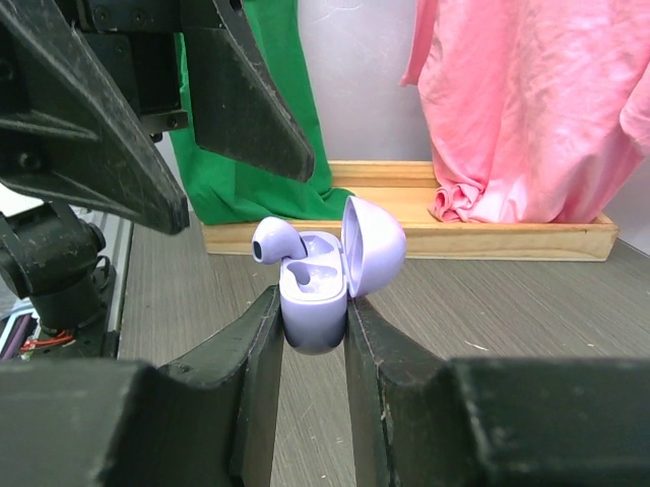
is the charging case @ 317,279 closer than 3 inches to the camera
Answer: No.
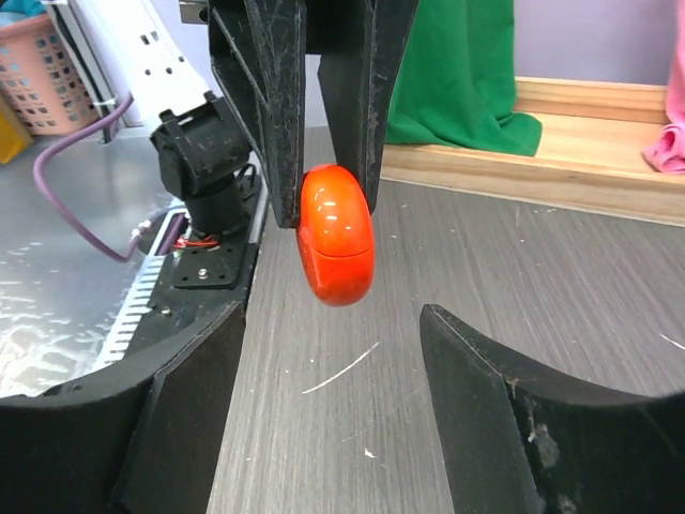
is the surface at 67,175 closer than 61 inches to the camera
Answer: Yes.
